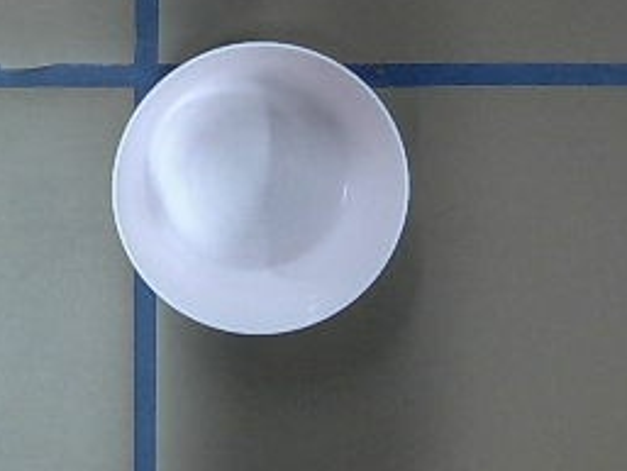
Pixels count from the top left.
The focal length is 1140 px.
What's the depth of pixel (218, 379) in this frame, in millimetres? Leave out the unit.
520

Pixel (220, 201) is how far from the camera, in millimetres? Leave out the unit.
493

What's the distance between pixel (433, 59) and pixel (35, 23), in millimetres? Leave out the unit.
170

How far do you reckon pixel (220, 201) is from pixel (6, 133), in millimetres? Leave out the unit.
97

Need depth of pixel (598, 13) from the camera. Use millimetres. Leave out the unit.
497

Along the viewing direction, how far away is pixel (433, 59), in millimetres? Leave out the unit.
494

